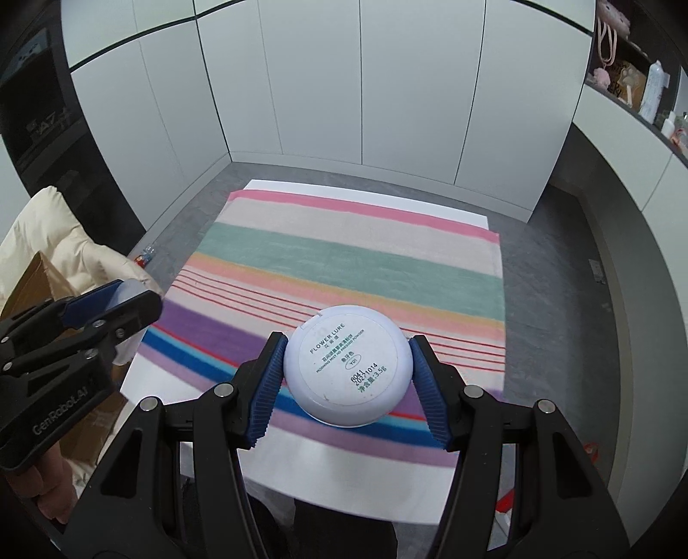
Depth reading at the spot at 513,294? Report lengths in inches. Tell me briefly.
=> 34.9 in, roughly.
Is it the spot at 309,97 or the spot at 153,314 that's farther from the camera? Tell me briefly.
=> The spot at 309,97 lies farther out.
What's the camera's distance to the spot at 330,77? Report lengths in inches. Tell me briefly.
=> Somewhere near 36.4 in.
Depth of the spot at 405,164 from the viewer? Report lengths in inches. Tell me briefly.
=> About 45.9 in.
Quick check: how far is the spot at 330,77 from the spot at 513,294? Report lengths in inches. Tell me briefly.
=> About 46.4 in, straight-line.
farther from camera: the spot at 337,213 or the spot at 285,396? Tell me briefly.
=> My answer is the spot at 337,213.
